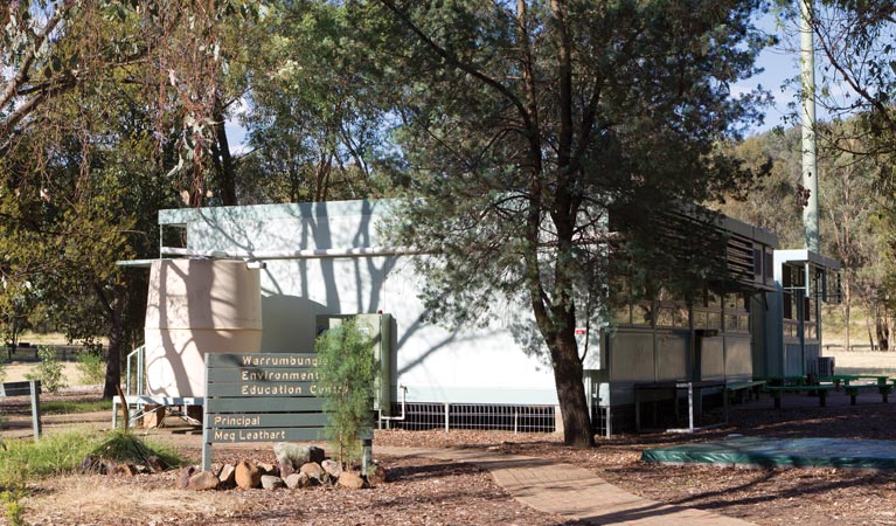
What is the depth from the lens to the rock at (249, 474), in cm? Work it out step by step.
Edge pixels: (246, 459), (246, 490)
Physical size across the view ≈ 27.6 cm
Size in the image = 490 − 459 = 31 px
Focal length ≈ 1060 px
Distance from the camera = focal length × physical size / size in the image = 1060 × 27.6 / 31 = 943.7 cm
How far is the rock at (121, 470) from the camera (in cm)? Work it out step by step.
Edge pixels: (107, 467), (136, 470)
Physical size across the view ≈ 28.1 cm
Size in the image = √((136 − 107)² + (470 − 467)²) = 29 px
Distance from the camera = focal length × physical size / size in the image = 1060 × 28.1 / 29 = 1027.1 cm
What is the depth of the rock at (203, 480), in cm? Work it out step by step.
Edge pixels: (187, 481), (219, 481)
Physical size across the view ≈ 28.7 cm
Size in the image = 219 − 187 = 32 px
Distance from the camera = focal length × physical size / size in the image = 1060 × 28.7 / 32 = 950.7 cm
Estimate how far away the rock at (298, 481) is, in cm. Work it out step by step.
Edge pixels: (284, 482), (310, 479)
Physical size across the view ≈ 23.9 cm
Size in the image = √((310 − 284)² + (482 − 479)²) = 26 px
Distance from the camera = focal length × physical size / size in the image = 1060 × 23.9 / 26 = 974.4 cm
